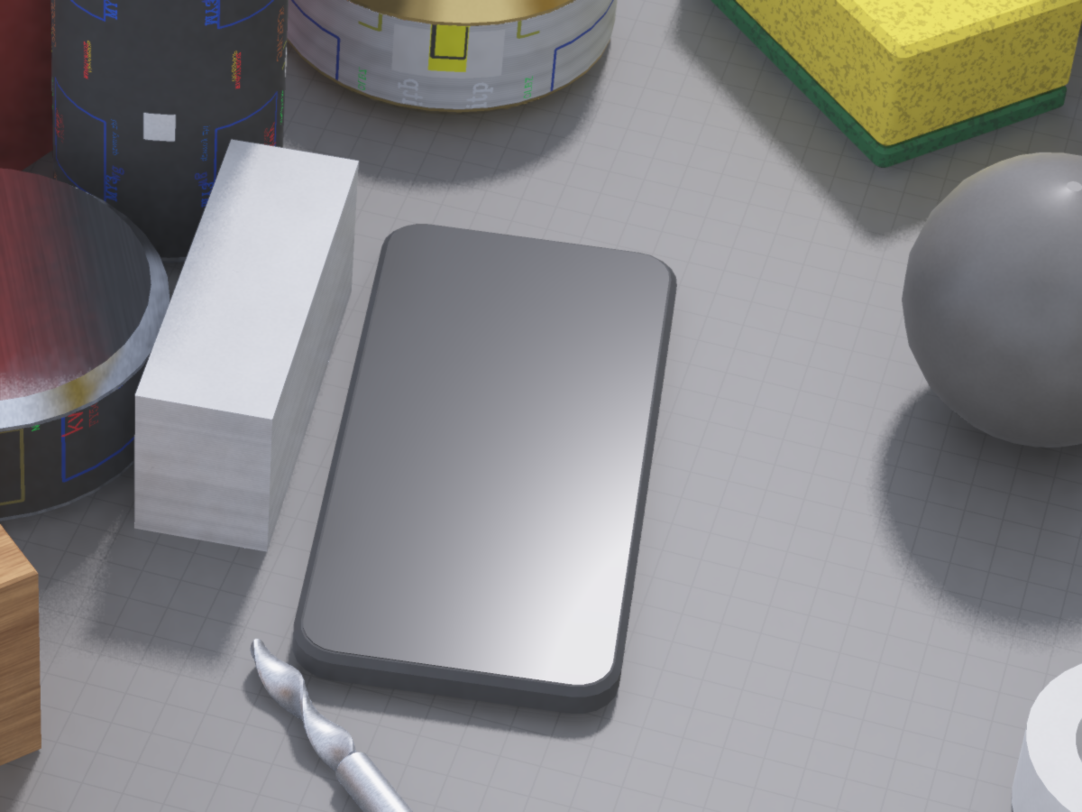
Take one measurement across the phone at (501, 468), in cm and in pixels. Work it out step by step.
True span ≈ 6.9 cm
Opposite edges: (335, 444), (647, 489)
Span in the image = √((647 − 335)² + (489 − 444)²) = 315 px
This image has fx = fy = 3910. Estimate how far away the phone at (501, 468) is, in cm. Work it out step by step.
Distance from the camera = focal length × true span ÷ span in the image = 3910 × 6.9 ÷ 315 = 85.6 cm
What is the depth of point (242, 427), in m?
0.813
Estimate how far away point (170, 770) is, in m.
0.790
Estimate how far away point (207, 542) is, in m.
0.838
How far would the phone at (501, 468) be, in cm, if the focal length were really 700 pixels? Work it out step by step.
Distance from the camera = focal length × true span ÷ span in the image = 700 × 6.9 ÷ 315 = 15.3 cm
